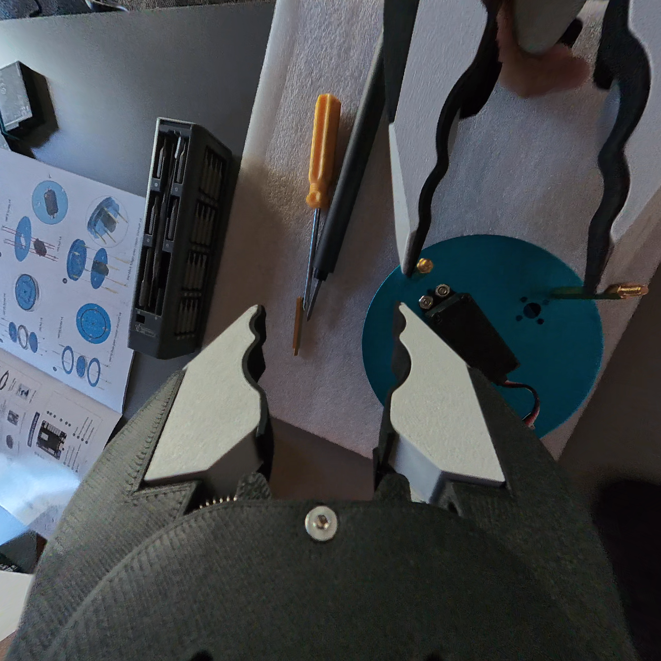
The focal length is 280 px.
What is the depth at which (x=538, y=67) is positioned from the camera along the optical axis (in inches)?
5.20

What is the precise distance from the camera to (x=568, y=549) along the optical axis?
50 mm

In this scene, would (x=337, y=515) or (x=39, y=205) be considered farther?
(x=39, y=205)

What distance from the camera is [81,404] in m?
0.29

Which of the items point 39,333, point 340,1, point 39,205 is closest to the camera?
point 340,1

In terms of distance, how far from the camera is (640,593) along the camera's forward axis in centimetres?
16.7

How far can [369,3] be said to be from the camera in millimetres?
182

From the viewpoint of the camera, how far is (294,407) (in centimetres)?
22.9

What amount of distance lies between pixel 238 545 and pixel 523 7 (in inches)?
8.07

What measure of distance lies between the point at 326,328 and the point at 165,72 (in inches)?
9.76

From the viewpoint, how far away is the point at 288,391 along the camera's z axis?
9.02 inches

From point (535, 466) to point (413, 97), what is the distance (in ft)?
0.42

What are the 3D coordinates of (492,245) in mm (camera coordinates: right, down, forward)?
(85, -45, 146)

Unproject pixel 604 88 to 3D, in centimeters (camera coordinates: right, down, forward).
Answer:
(10.7, -9.5, 10.9)

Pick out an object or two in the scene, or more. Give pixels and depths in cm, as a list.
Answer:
- black-handled driver [343, 200]: 18.6 cm
- white foam sheet [322, 386]: 22.1 cm
- teal round disc [558, 361]: 14.4 cm
- dark bit case [179, 236]: 19.9 cm
- orange-handled screwdriver [320, 157]: 18.7 cm
- tilted standoff [633, 290]: 9.9 cm

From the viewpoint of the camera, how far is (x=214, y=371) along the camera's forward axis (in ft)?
0.30

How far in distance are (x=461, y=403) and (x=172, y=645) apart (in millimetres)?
75

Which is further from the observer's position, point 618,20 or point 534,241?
point 534,241
